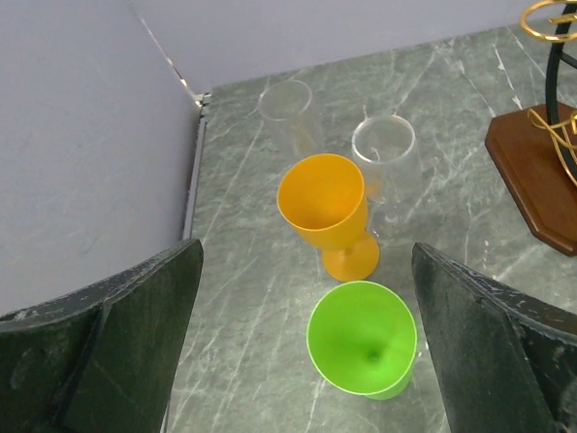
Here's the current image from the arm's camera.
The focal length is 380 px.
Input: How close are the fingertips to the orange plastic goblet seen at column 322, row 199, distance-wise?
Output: 10.5 inches from the fingertips.
